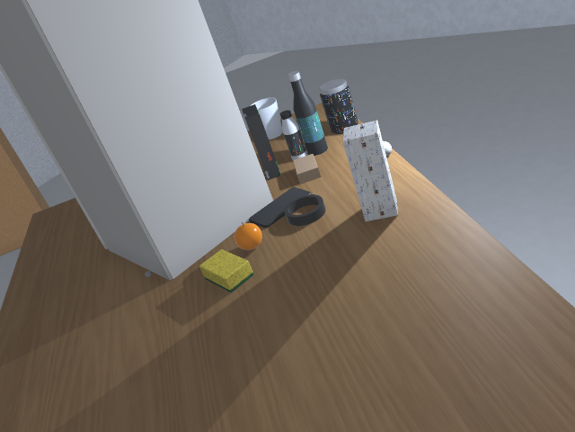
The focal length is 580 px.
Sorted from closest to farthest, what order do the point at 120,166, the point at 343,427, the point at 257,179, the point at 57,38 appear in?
the point at 343,427
the point at 57,38
the point at 120,166
the point at 257,179

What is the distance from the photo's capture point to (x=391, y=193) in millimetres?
1197

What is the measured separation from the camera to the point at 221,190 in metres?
1.332

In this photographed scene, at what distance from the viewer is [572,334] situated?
82.4 cm

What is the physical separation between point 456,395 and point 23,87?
1.042m

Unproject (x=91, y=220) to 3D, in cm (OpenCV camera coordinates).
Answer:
(-48.8, 1.2, 146.0)

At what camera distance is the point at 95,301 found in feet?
4.298

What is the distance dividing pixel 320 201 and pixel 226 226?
229 millimetres

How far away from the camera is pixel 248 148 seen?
1363 millimetres

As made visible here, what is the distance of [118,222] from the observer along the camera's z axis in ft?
4.305

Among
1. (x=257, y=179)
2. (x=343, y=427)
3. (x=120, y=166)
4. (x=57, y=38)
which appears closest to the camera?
(x=343, y=427)

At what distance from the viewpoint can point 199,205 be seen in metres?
1.300

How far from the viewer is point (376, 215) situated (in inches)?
48.43

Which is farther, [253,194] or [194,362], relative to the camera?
[253,194]

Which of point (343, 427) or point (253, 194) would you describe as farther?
point (253, 194)

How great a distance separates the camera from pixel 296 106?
1535 millimetres

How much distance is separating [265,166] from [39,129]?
21.53 inches

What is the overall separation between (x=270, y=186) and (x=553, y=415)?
945 millimetres

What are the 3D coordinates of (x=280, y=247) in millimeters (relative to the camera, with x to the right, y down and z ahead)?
(-15, 68, 1263)

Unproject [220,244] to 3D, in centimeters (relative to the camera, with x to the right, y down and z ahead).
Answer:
(-15.6, 6.6, 135.3)

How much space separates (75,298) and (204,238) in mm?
327

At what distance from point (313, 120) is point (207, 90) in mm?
378
